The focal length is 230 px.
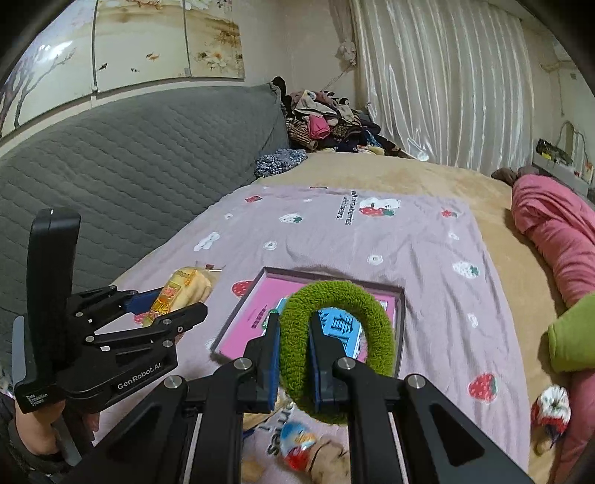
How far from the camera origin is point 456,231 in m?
0.56

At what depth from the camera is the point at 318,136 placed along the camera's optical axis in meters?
1.52

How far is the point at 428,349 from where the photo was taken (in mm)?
320

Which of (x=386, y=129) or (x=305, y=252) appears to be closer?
(x=305, y=252)

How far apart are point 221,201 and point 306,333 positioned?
0.90 metres

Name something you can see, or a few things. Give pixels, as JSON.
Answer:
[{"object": "fuzzy green ring", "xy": [379, 329]}]

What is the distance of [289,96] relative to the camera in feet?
5.58

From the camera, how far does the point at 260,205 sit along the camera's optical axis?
2.669 feet

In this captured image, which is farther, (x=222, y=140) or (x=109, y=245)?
(x=222, y=140)

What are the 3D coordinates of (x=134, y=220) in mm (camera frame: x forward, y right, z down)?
(638, -554, -139)

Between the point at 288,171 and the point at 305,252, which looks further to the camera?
the point at 288,171

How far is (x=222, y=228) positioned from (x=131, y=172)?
0.40 meters

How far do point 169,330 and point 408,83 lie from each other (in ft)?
8.44

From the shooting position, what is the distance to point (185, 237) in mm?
691

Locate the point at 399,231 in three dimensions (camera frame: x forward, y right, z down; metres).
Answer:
(0.593, 0.293, -0.082)

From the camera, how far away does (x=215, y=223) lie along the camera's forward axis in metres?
0.74

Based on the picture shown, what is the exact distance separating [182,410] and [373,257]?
519 millimetres

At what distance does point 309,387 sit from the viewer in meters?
0.09
